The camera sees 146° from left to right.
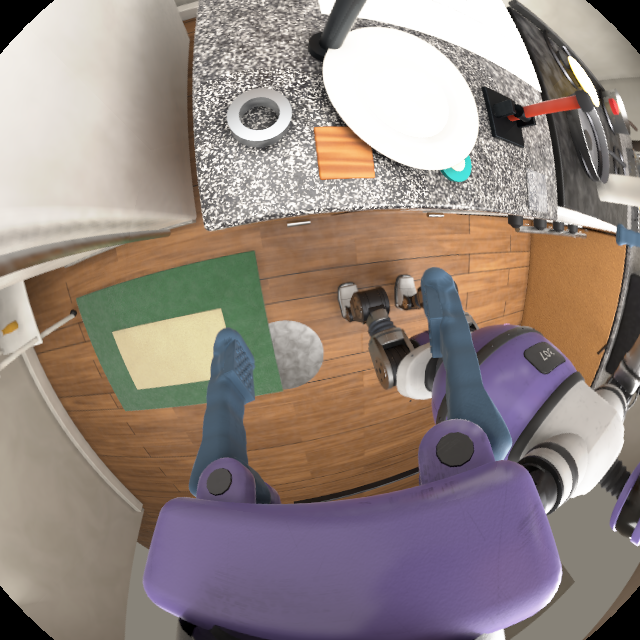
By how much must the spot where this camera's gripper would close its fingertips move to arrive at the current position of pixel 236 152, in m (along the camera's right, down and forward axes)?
(-0.108, -0.205, 0.112)

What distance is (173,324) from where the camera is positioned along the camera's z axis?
1.154 m

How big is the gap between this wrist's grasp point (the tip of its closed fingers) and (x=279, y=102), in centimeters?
27.0

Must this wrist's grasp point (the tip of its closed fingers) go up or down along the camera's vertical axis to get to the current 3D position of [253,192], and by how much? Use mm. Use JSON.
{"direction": "up", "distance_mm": 155}

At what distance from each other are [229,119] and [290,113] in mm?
71

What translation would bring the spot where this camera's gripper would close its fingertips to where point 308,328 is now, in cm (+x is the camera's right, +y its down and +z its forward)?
(-6.7, 4.6, 120.1)

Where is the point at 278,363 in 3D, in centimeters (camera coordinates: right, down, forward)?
(-23.2, 24.3, 137.7)

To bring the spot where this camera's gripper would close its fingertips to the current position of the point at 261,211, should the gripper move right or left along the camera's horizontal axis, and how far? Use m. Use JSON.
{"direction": "left", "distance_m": 0.077}

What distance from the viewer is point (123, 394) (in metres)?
1.229

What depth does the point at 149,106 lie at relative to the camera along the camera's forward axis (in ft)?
1.440

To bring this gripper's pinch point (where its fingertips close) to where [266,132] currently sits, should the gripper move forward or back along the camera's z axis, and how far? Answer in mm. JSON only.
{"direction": "forward", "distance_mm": 89}

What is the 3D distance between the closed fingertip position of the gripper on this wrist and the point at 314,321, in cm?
119.4

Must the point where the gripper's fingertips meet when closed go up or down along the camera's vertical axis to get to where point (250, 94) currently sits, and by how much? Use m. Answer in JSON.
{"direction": "up", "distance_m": 0.263}

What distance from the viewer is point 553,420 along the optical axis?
0.953 ft

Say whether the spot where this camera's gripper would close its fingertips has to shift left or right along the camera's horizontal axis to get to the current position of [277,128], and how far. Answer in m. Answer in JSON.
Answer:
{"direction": "left", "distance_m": 0.054}

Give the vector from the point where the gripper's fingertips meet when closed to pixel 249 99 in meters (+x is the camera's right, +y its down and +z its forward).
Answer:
(-0.088, -0.256, 0.068)

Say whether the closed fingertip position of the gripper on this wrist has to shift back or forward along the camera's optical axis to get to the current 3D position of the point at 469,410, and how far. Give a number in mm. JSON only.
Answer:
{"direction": "back", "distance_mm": 80}

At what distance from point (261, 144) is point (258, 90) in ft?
0.242

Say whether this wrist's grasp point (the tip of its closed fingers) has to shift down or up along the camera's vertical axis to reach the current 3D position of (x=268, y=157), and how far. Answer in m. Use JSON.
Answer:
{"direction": "up", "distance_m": 0.199}

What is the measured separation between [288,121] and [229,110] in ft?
0.236
